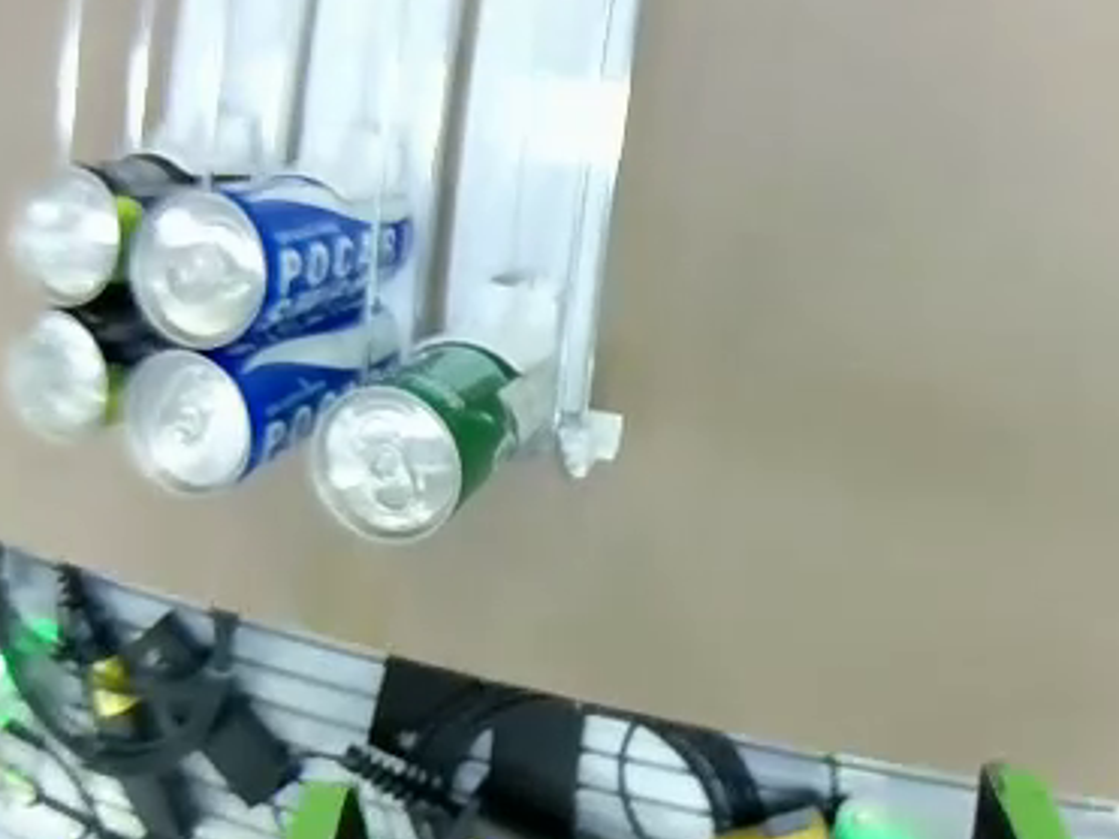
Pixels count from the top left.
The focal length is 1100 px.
<question>When handing tools across in bottom-to-top image order, which of the green can at <411, 442> or the Pepsi can at <263, 261> passes over first?</question>
<answer>the green can</answer>
<question>Which vertical edge of the frame is not the closest one to the Pepsi can at <263, 261>, left or right?</question>
<answer>right</answer>
<question>With the camera turning leftward, would whatever is at the centre of the current view leave the shot earlier or later than the Pepsi can at <263, 261>?</question>
<answer>earlier</answer>
